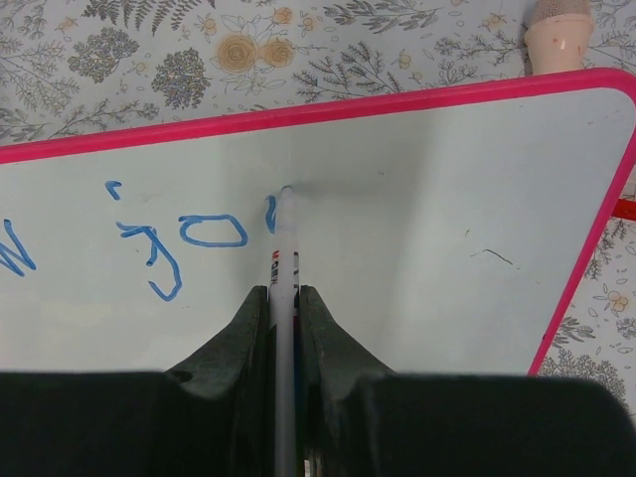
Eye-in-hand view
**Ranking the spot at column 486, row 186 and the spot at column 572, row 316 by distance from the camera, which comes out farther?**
spot at column 572, row 316

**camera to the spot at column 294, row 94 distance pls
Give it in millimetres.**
409

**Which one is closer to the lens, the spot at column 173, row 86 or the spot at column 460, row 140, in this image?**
spot at column 460, row 140

